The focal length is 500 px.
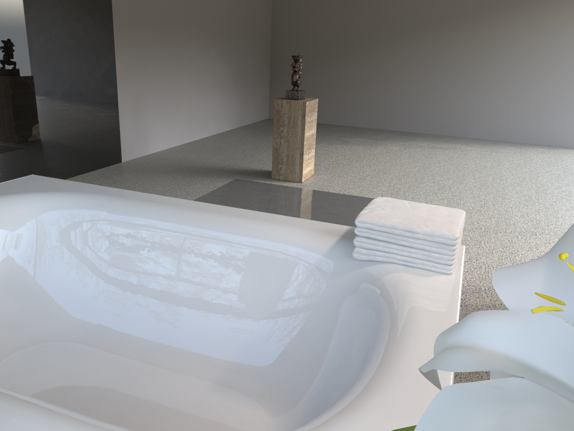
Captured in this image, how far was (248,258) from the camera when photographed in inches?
71.3

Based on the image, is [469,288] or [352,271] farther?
[469,288]

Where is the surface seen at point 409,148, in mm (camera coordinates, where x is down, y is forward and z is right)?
(-749, 6055, 1492)

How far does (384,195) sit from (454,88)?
3.60 m

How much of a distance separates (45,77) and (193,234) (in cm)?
264

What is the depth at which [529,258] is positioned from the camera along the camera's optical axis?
2943 millimetres

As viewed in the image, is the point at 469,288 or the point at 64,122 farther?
the point at 64,122

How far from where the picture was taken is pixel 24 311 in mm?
1928

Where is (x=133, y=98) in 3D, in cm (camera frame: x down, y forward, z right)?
(-108, 478, -148)

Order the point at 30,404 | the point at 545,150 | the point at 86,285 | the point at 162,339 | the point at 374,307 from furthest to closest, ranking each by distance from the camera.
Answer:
the point at 545,150 → the point at 86,285 → the point at 162,339 → the point at 374,307 → the point at 30,404

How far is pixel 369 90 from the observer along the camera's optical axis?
7.35 metres

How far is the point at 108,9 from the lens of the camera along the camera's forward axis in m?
4.29

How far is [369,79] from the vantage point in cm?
731

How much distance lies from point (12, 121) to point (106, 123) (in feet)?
3.28

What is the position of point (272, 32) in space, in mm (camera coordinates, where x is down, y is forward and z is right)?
(-2721, 7620, -219)

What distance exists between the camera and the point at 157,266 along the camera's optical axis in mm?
1926

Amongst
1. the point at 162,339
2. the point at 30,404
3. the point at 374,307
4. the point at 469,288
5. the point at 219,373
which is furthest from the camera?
the point at 469,288

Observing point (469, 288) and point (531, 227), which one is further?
point (531, 227)

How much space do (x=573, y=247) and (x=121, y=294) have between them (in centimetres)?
188

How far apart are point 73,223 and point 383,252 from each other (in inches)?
50.1

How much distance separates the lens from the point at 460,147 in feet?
20.7

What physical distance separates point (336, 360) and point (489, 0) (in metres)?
6.41

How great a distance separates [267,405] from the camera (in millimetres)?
1602
